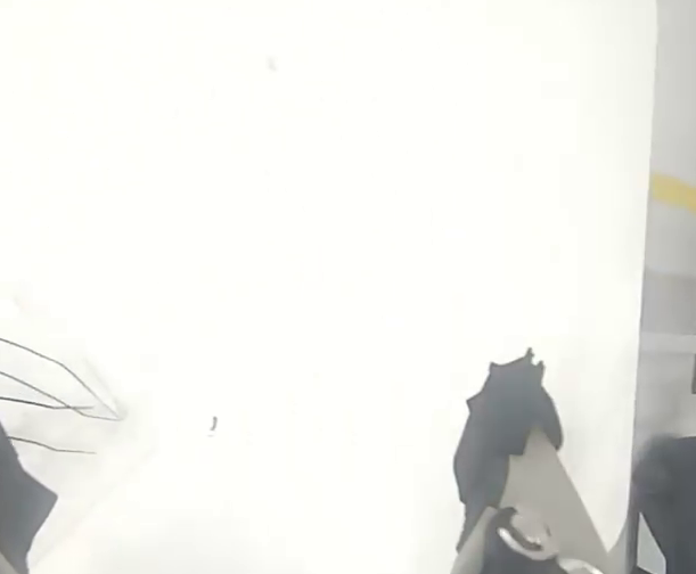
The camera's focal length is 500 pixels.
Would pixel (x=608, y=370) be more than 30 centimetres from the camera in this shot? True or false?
True
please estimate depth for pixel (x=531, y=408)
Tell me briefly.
Maybe 11.2 centimetres.
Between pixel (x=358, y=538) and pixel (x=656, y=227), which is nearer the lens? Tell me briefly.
Pixel (x=358, y=538), it seems.
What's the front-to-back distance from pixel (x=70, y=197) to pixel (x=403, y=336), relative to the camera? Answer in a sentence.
Pixel (x=403, y=336) is 15.6 centimetres farther back.
